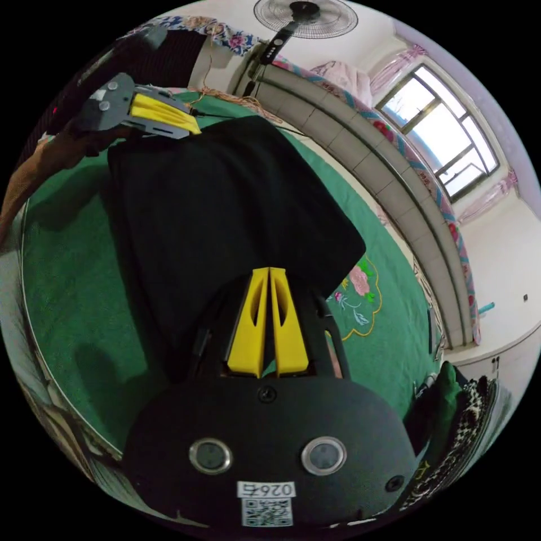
A string stretched from point (393, 250) to point (355, 174) would measure 0.821 metres.
Relative to the camera, point (393, 250) sits at a depth of 0.447 metres.
A string stretched from point (401, 283) to point (378, 390) would measure 0.331 metres.
The distance of point (392, 328) from point (355, 161) is about 1.117 metres.
From the camera's viewpoint, the farther of point (378, 390) and point (392, 328) is point (392, 328).
Of point (401, 283) and point (355, 174), the lower depth value goes to point (401, 283).
Point (359, 178) has a depth from the camera of 0.927 metres.
